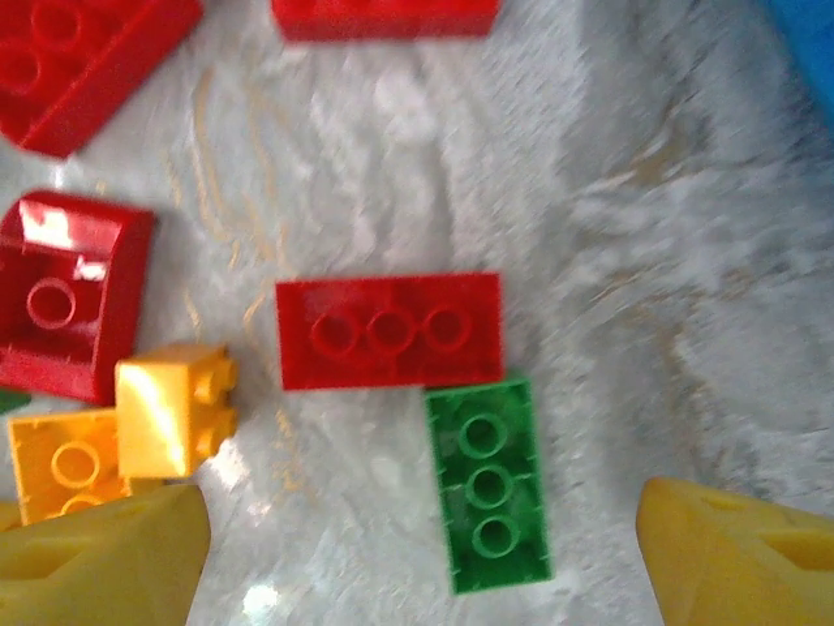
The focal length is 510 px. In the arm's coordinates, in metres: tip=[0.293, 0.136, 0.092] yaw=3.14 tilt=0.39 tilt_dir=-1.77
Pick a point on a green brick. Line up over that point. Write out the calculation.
Green brick: pixel (489, 483)
Going straight down, the gripper lands at: (404, 406)
Error right in the picture ≈ 0.026 m
Error up in the picture ≈ -0.022 m
Picture right, in the arm's axes = (cos(yaw), sin(yaw)) = (cos(3.14), sin(3.14)) = (-1.000, 0.002)
Picture up, in the arm's axes = (-sin(yaw), cos(yaw)) = (-0.002, -1.000)
Move = error right × picture right + error up × picture up = 0.026 × (-1.000, 0.002) + (-0.022) × (-0.002, -1.000) = (-0.026, 0.022) m
New position = tip + move = (0.293, 0.136) + (-0.026, 0.022) = (0.267, 0.158) m
Length of the move = √((-0.026)² + 0.022²) = 0.034 m
Lined up to begin with (within 0.02 m)? 0.034 ≥ 0.02, so no
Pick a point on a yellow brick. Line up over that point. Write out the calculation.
Yellow brick: pixel (176, 407)
Going straight down, the gripper lands at: (404, 406)
Error right in the picture ≈ -0.062 m
Error up in the picture ≈ 0.010 m
Picture right, in the arm's axes = (cos(yaw), sin(yaw)) = (cos(3.14), sin(3.14)) = (-1.000, 0.002)
Picture up, in the arm's axes = (-sin(yaw), cos(yaw)) = (-0.002, -1.000)
Move = error right × picture right + error up × picture up = -0.062 × (-1.000, 0.002) + 0.010 × (-0.002, -1.000) = (0.062, -0.010) m
New position = tip + move = (0.293, 0.136) + (0.062, -0.010) = (0.355, 0.126) m
Length of the move = √(0.062² + (-0.010)²) = 0.063 m
Lined up to begin with (within 0.02 m)? 0.063 ≥ 0.02, so no
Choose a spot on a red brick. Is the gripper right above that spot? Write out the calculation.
Red brick: pixel (388, 331)
Going straight down, the gripper lands at: (404, 406)
Error right in the picture ≈ -0.005 m
Error up in the picture ≈ 0.027 m
Picture right, in the arm's axes = (cos(yaw), sin(yaw)) = (cos(3.14), sin(3.14)) = (-1.000, 0.002)
Picture up, in the arm's axes = (-sin(yaw), cos(yaw)) = (-0.002, -1.000)
Move = error right × picture right + error up × picture up = -0.005 × (-1.000, 0.002) + 0.027 × (-0.002, -1.000) = (0.005, -0.027) m
New position = tip + move = (0.293, 0.136) + (0.005, -0.027) = (0.298, 0.109) m
Length of the move = √(0.005² + (-0.027)²) = 0.027 m
Lined up (within 0.02 m)? 0.027 ≥ 0.02, so no
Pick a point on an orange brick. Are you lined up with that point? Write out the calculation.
Orange brick: pixel (65, 463)
Going straight down, the gripper lands at: (404, 406)
Error right in the picture ≈ -0.100 m
Error up in the picture ≈ -0.009 m
Picture right, in the arm's axes = (cos(yaw), sin(yaw)) = (cos(3.14), sin(3.14)) = (-1.000, 0.002)
Picture up, in the arm's axes = (-sin(yaw), cos(yaw)) = (-0.002, -1.000)
Move = error right × picture right + error up × picture up = -0.100 × (-1.000, 0.002) + (-0.009) × (-0.002, -1.000) = (0.100, 0.009) m
New position = tip + move = (0.293, 0.136) + (0.100, 0.009) = (0.393, 0.145) m
Length of the move = √(0.100² + 0.009²) = 0.100 m
Lined up (within 0.02 m)? 0.100 ≥ 0.02, so no
